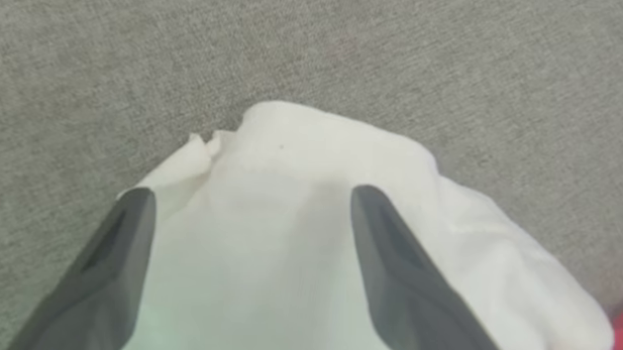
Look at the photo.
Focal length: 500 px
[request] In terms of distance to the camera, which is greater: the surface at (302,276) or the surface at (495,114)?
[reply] The surface at (495,114).
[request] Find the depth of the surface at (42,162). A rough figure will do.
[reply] 5 inches.
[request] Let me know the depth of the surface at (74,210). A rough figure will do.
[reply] 5 inches.
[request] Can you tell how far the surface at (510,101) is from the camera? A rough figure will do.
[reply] 7 inches.
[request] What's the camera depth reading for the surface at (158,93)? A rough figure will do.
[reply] 5 inches.
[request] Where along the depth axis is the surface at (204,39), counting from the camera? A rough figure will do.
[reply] 6 inches.
